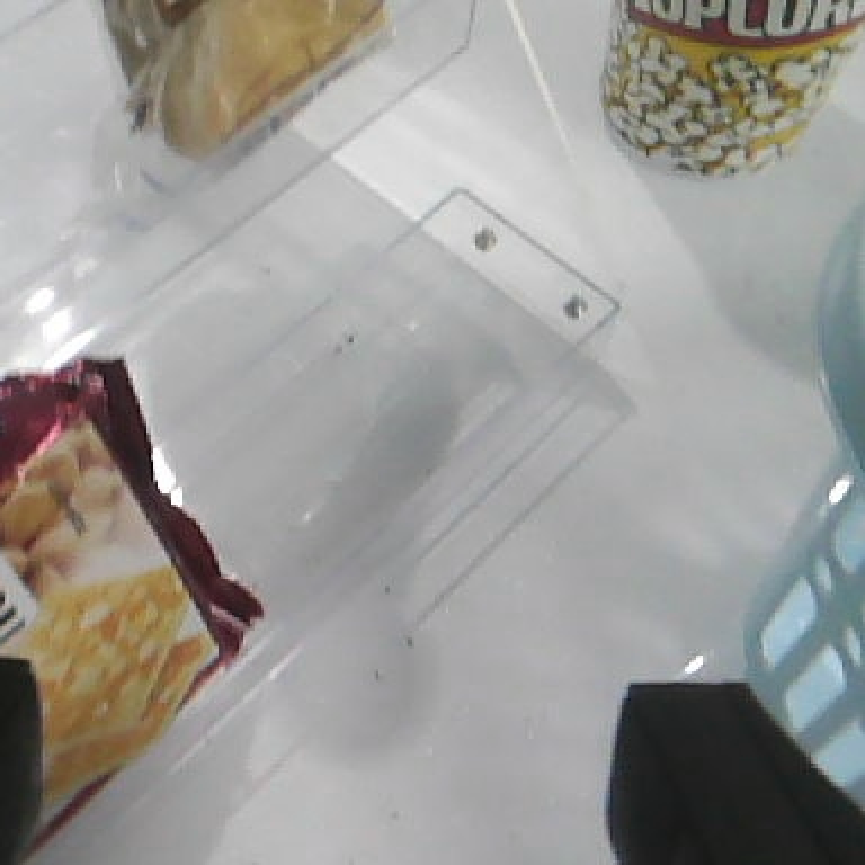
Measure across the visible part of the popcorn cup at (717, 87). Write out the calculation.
Actual span ≈ 8.7 cm
Edges: (602, 87), (830, 87)
Span in pixels = 830 - 602 = 228 px
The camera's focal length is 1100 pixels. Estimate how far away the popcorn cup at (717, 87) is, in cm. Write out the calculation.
Distance from the camera = focal length · actual span / span in pixels = 1100 · 8.7 / 228 = 42.0 cm
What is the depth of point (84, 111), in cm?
47.8
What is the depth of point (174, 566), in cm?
30.4
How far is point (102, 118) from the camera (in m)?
0.477
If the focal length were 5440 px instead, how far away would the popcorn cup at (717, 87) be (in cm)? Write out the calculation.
Distance from the camera = focal length · actual span / span in pixels = 5440 · 8.7 / 228 = 207.6 cm
